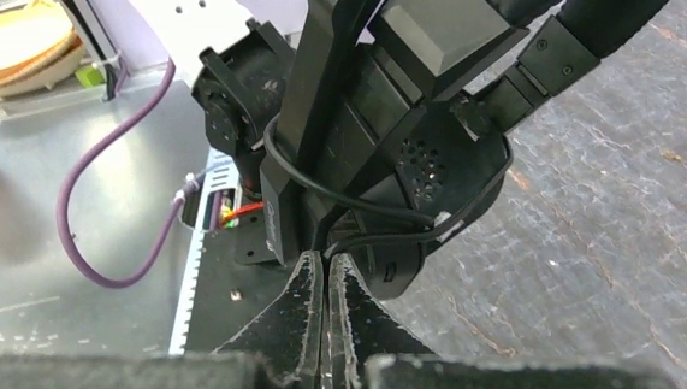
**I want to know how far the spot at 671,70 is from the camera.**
Somewhere near 50.9 centimeters.

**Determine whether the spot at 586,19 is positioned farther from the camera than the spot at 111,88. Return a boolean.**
False

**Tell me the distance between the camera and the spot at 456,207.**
It's about 22.8 centimeters away.

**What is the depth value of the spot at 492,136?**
Roughly 24.4 centimeters from the viewpoint.

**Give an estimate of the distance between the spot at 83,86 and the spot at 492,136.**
Roughly 68.7 centimeters in a straight line.

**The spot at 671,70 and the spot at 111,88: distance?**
Around 67.3 centimeters.

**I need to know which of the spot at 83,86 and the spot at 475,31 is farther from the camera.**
The spot at 83,86, I'd say.

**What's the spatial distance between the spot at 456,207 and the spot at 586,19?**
Around 9.7 centimeters.

